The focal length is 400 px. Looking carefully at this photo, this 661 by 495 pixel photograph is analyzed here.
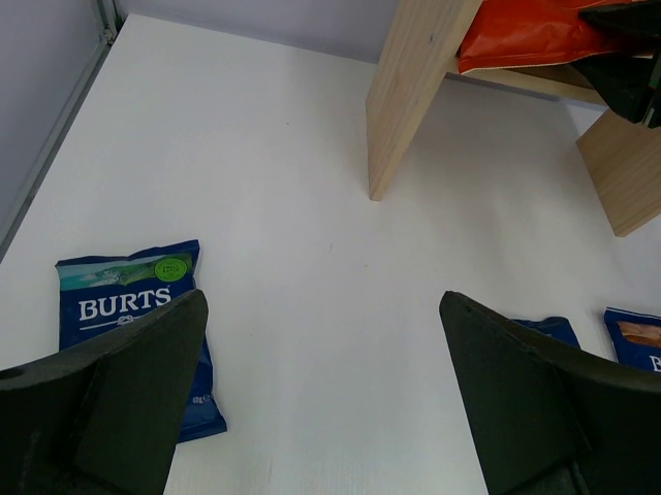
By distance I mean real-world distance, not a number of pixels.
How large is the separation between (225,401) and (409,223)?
0.309 meters

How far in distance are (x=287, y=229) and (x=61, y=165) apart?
273mm

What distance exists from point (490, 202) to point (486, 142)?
5.02 inches

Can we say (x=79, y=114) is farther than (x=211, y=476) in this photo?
Yes

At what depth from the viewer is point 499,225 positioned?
56.0cm

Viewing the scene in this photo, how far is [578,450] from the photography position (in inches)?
2.77

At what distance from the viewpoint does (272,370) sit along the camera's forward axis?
0.396 metres

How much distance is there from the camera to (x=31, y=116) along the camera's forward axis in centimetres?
48.6

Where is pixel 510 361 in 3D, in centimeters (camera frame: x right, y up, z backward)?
(4.3, -2.7, -9.6)

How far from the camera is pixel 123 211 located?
0.451 m

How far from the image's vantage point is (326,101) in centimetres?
61.6

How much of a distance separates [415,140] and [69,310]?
0.497 meters

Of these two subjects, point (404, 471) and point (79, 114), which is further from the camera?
point (79, 114)

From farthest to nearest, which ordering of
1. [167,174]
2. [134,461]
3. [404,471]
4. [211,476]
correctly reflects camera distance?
[167,174] > [404,471] > [211,476] > [134,461]

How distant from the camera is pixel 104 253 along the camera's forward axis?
1.382 ft

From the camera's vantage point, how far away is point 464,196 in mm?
574

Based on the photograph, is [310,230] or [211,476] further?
[310,230]

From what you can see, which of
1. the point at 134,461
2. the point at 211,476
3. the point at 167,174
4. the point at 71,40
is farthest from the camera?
the point at 71,40

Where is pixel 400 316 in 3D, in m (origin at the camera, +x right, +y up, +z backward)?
(0.077, -0.073, -0.456)

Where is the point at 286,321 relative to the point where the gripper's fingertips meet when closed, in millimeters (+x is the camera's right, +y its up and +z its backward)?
(-46, -55, -276)

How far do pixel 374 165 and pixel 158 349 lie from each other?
0.459 meters

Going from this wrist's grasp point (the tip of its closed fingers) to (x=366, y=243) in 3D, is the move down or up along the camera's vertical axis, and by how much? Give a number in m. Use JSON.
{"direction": "up", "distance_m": 0.028}

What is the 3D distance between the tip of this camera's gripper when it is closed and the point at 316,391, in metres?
0.273

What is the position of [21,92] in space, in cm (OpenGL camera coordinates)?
(-36.1, 18.5, -46.2)

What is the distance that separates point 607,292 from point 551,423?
0.566 metres

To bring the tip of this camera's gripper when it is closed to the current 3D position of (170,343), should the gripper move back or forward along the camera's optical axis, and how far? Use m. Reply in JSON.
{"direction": "back", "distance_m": 0.035}

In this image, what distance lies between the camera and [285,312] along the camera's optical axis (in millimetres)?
430
